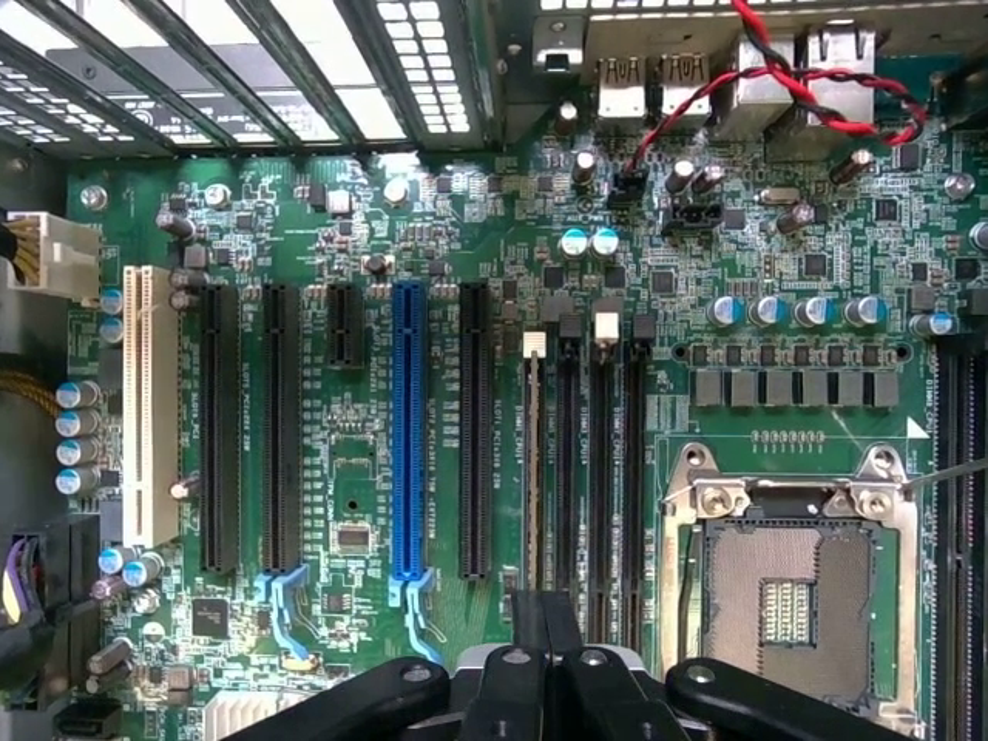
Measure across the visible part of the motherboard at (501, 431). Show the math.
Actual span: about 26.6 cm
Endpoints: (96, 433), (941, 429)
Span in pixels = sqrt((941 - 96)^2 + (433 - 429)^2) = 845 px
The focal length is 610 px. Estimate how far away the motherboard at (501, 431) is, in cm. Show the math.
Depth = focal length * actual span / span in pixels = 610 * 26.6 / 845 = 19.2 cm
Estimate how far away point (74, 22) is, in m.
0.124
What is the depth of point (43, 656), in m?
0.150
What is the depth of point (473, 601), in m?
0.192
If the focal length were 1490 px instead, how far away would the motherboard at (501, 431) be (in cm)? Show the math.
Depth = focal length * actual span / span in pixels = 1490 * 26.6 / 845 = 46.9 cm
